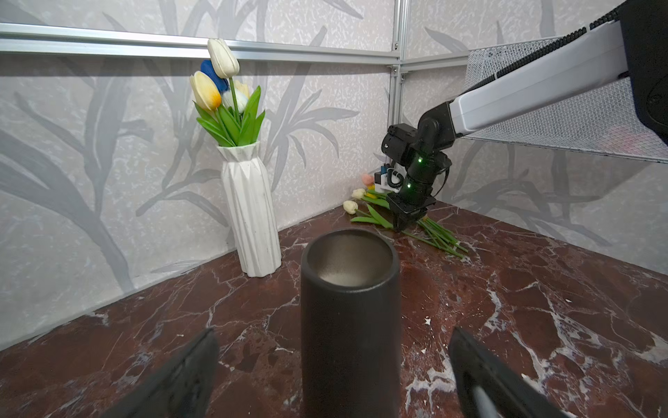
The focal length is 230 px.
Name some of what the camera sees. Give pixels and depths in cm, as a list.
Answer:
- white ribbed vase (251,217): 41.5 cm
- black cylinder (350,307): 14.0 cm

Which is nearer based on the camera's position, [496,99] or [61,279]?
[496,99]

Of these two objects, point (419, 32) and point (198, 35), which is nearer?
point (198, 35)

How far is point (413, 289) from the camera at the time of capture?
0.425 metres

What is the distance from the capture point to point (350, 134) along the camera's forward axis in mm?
744

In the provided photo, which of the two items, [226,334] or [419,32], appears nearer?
[226,334]

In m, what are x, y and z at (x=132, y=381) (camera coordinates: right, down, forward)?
(-0.264, 0.213, 0.308)

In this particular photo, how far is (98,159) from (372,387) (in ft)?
1.718

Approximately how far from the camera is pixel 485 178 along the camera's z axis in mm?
670

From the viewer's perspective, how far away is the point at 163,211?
479 mm

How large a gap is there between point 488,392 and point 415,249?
0.476 m

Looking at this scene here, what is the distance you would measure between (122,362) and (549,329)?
24.48 inches

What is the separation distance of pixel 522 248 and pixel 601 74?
1.189ft

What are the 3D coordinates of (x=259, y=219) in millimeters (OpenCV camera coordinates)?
(-133, 19, 423)

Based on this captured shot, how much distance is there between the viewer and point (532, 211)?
606 mm

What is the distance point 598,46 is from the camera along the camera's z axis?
0.811 feet

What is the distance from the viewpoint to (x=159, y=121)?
43.6cm

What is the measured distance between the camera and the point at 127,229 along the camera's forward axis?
449 millimetres
